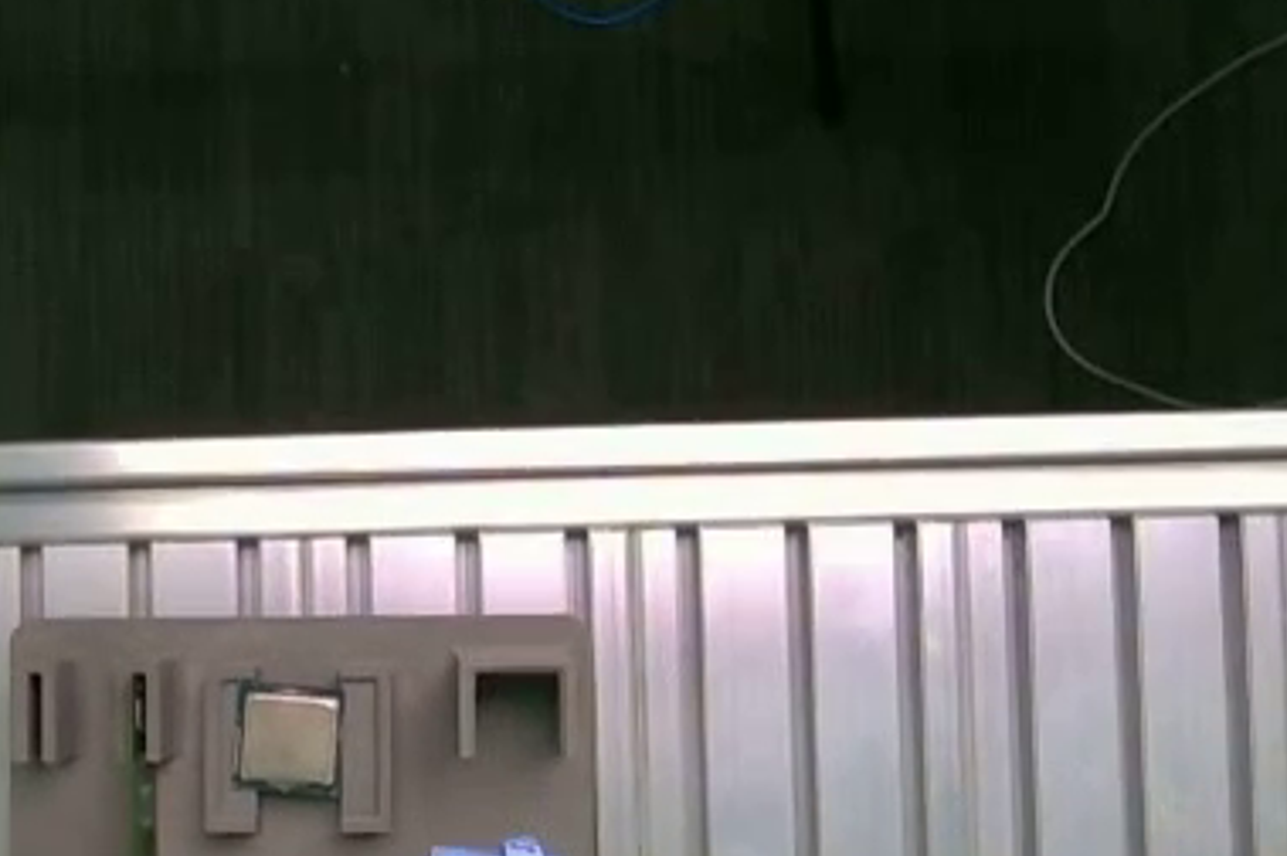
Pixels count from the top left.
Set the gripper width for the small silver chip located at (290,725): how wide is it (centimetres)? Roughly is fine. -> about 3 centimetres
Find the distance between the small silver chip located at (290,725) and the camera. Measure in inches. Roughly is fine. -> about 18 inches
